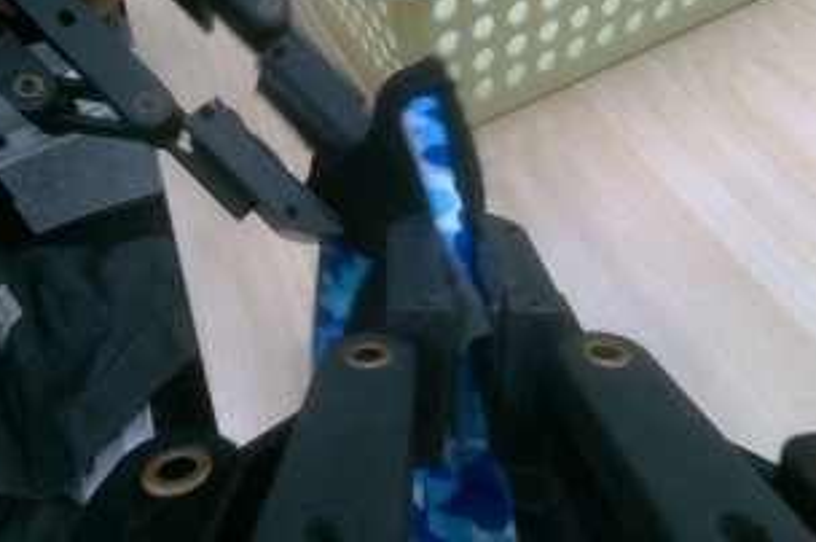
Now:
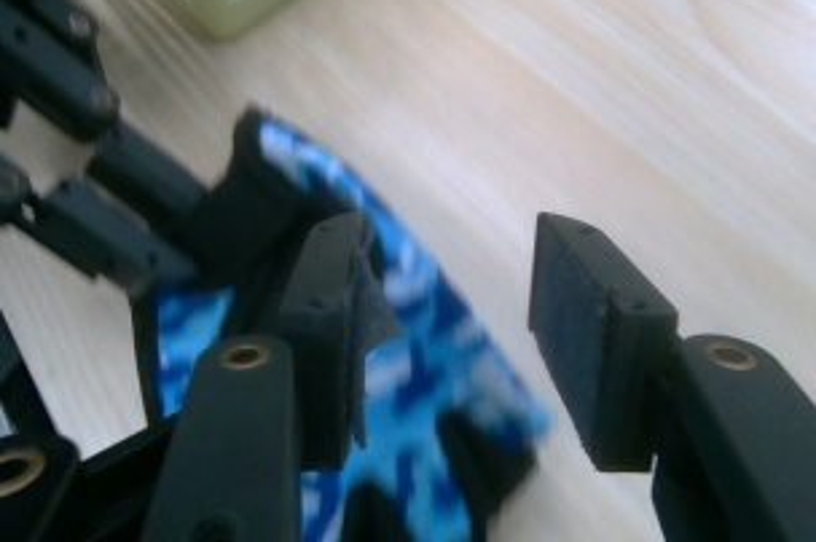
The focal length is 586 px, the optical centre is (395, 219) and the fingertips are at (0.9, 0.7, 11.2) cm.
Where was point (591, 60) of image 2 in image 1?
[780, 238]
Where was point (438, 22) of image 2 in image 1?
[629, 170]
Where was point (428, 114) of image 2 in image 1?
[606, 252]
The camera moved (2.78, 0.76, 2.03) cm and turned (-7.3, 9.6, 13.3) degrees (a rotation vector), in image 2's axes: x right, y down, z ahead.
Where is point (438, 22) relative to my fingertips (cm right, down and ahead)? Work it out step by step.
Match in image 1: (629, 170)
Lens distortion: small
Without the rotation = (629, 170) rotated by (7.3, -9.6, -13.3) degrees = (501, 58)
Disparity in x = 501 - 438 = 63 px
Pixels from centre = 501 - 395 = 106 px
Depth = (focal length * move right - pixels from centre * move ahead) / disparity = (586 * 2.78 - 106 * 2.03) / 63 = (1629.08 - 215.18) / 63 = 1413.9 / 63 = 22.4 cm
Right of the camera = (x - centre x) * depth / focal length = (438 - 395) * 22.4 / 586 = 1.6 cm
Down from the camera = (y - centre y) * depth / focal length = (22 - 219) * 22.4 / 586 = -7.5 cm
Offset = (right, down, depth) - fingertips = (1.6, -7.5, 22.4) - (0.9, 0.7, 11.2) = (0.7, -8.2, 11.2) cm
Between the fingers? no
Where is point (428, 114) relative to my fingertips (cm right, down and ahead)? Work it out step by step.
Match in image 1: (606, 252)
Lens distortion: small
Without the rotation = (606, 252) rotated by (7.3, -9.6, -13.3) degrees = (495, 141)
Disparity in x = 495 - 428 = 67 px
Pixels from centre = 495 - 395 = 100 px
Depth = (focal length * move right - pixels from centre * move ahead) / disparity = (586 * 2.78 - 100 * 2.03) / 67 = (1629.08 - 203) / 67 = 1426.08 / 67 = 21.3 cm
Right of the camera = (x - centre x) * depth / focal length = (428 - 395) * 21.3 / 586 = 1.2 cm
Down from the camera = (y - centre y) * depth / focal length = (114 - 219) * 21.3 / 586 = -3.8 cm
Offset = (right, down, depth) - fingertips = (1.2, -3.8, 21.3) - (0.9, 0.7, 11.2) = (0.3, -4.5, 10.1) cm
Between the fingers? no
